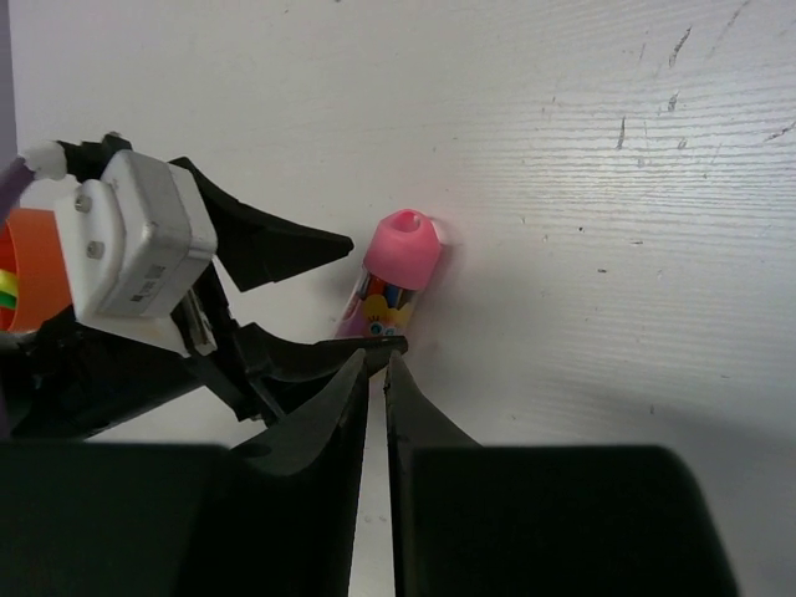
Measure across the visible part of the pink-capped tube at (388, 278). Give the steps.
True size ≈ 3.7 cm
Edges: (364, 269), (420, 291)
Size in pixels = √((420 − 364)² + (291 − 269)²) = 60 px
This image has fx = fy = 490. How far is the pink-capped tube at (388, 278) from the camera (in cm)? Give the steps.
Distance = focal length × true size ÷ size in pixels = 490 × 3.7 ÷ 60 = 30.2 cm
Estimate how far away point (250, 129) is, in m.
0.414
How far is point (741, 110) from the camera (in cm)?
21.1
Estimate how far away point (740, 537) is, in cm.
22.3
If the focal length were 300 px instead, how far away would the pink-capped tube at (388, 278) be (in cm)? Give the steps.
Distance = focal length × true size ÷ size in pixels = 300 × 3.7 ÷ 60 = 18.5 cm
